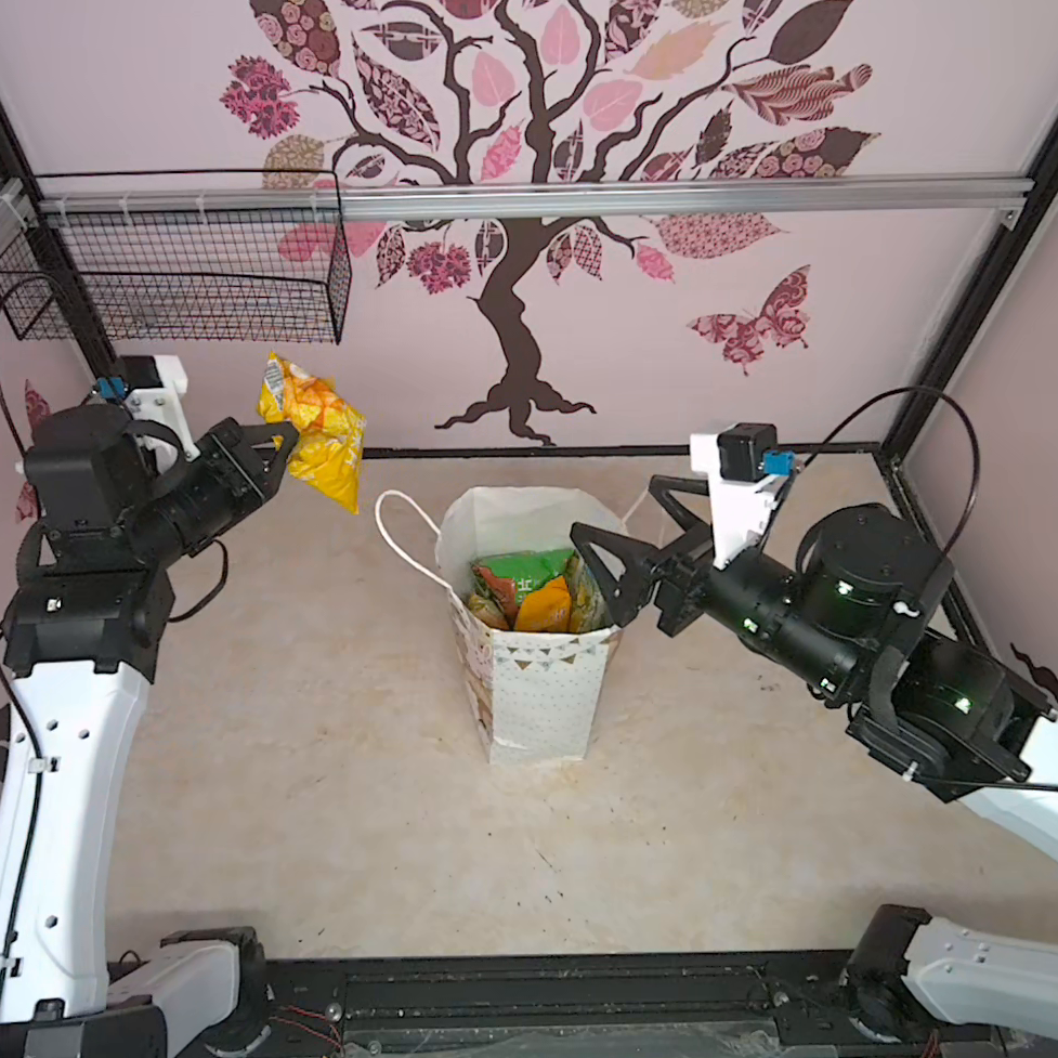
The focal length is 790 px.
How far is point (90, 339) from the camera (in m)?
1.066
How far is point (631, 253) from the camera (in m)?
1.034
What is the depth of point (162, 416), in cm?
60.0
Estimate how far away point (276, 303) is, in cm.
86.0
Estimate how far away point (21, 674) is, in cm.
45.0
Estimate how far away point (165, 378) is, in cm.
59.9
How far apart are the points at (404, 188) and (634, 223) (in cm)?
29.2
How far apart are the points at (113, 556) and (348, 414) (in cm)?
25.0
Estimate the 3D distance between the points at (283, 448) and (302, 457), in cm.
2.5
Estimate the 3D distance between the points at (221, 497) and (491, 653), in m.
0.298
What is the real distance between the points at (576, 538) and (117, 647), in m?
0.308
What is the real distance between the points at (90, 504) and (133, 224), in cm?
60.0
